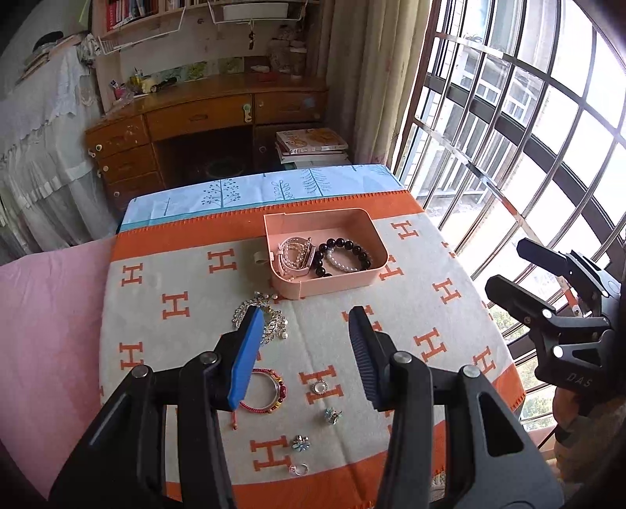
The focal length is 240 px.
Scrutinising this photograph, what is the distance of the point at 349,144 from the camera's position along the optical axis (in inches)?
37.32

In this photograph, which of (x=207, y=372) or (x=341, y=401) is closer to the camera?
(x=207, y=372)

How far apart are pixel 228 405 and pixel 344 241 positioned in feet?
1.17

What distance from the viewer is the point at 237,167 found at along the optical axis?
4.219 feet

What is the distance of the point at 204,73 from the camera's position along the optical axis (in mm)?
1109

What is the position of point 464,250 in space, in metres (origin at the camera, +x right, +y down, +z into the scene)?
(0.590, 0.018, 0.765)

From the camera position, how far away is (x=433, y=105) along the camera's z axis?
77.5cm

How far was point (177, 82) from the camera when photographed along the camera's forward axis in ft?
3.51

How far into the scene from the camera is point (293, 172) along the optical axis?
0.56 meters

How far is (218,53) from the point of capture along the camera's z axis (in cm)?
103.4

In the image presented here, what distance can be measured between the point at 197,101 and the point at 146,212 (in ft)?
2.19

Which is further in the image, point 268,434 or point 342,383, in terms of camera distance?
point 342,383

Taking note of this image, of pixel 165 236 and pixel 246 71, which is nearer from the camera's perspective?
pixel 165 236

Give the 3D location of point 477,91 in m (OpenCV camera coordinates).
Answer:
(0.551, -0.500, 0.507)

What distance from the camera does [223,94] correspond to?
2.748 feet

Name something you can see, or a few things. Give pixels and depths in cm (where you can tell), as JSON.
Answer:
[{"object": "pink tray", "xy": [333, 283], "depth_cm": 33.8}, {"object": "barred window", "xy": [520, 129]}, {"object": "blanket", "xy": [391, 333]}]

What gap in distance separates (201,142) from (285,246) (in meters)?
1.08

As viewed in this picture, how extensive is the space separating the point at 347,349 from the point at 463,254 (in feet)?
2.43
